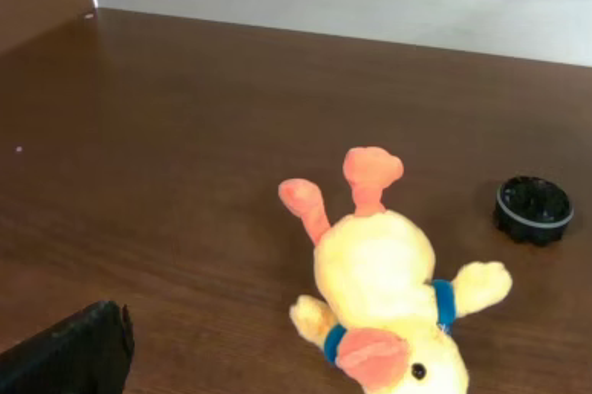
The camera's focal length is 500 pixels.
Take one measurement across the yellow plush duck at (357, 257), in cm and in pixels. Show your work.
Actual size: about 14.3 cm
Edge pixels: (283, 182), (464, 365)
Size in pixels = sqrt((464 - 283)^2 + (365 - 182)^2) = 257 px
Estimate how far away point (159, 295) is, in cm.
30.1
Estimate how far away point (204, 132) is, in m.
0.449
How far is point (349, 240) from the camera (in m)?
0.258
